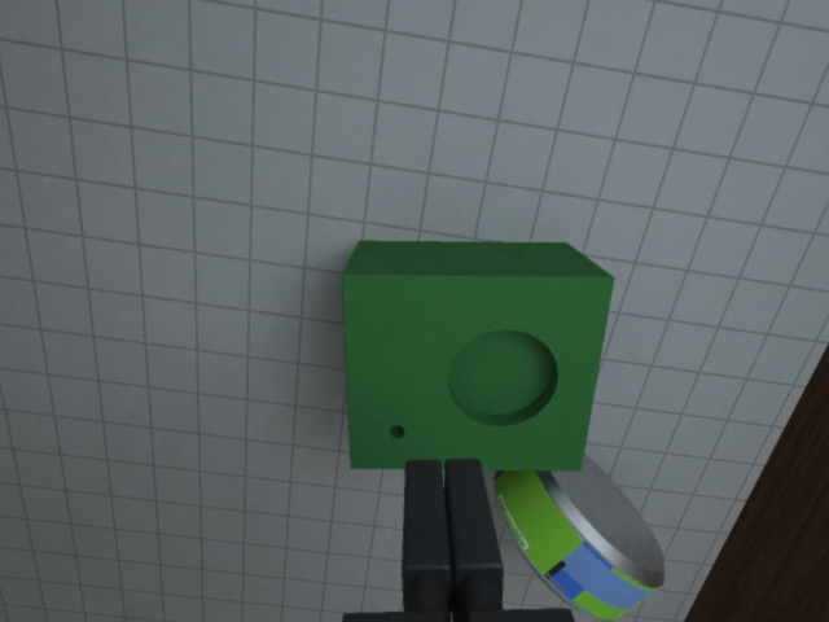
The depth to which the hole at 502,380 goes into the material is 0.4 inches.
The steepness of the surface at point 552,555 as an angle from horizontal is 36 degrees.
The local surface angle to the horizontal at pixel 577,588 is 15 degrees.
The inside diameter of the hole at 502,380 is 1.8 inches.
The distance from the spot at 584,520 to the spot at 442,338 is 3.9 inches.
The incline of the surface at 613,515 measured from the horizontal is 90 degrees.
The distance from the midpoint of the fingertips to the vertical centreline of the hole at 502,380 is 1.1 inches.
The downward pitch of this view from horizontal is 69 degrees.
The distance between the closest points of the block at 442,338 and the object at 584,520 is 0.2 inches.
